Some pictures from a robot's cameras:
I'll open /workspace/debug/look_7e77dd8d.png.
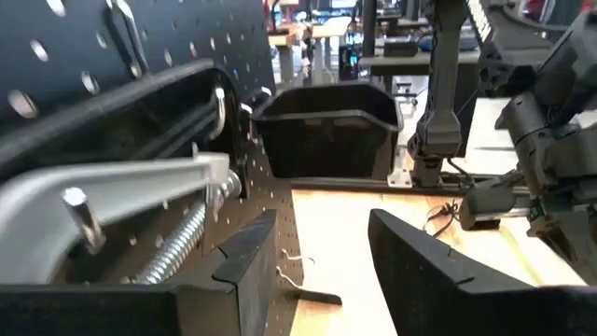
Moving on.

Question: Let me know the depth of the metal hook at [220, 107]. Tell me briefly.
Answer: Estimated at 17.2 cm.

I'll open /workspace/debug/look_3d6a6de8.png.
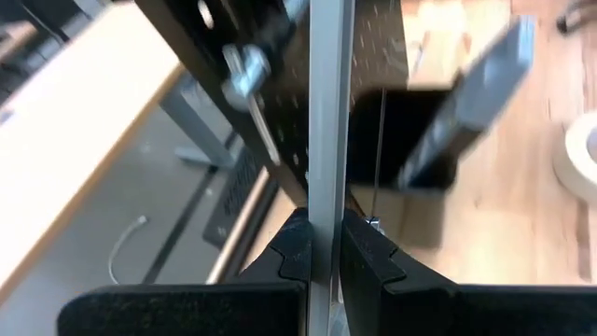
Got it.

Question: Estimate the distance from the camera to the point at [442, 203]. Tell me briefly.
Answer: The point at [442, 203] sits about 36.5 cm away.

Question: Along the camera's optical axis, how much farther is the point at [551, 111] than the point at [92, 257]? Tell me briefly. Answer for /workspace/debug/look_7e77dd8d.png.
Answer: I'd say 17.6 cm.

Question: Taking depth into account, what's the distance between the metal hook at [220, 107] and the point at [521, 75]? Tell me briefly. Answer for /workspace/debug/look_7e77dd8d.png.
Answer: About 31.2 cm apart.

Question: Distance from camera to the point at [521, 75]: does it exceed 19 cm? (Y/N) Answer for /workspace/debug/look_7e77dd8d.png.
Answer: Y

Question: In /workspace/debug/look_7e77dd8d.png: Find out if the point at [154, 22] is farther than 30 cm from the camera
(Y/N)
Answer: N

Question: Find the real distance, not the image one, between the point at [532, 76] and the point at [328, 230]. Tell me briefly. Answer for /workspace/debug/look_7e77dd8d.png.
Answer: I get 39.0 cm.

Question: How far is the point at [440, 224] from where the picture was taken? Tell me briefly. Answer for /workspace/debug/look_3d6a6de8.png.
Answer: About 35.2 cm.

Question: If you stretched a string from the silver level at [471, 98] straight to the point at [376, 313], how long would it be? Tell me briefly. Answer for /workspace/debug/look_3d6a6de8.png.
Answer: That's roughly 12.8 cm.

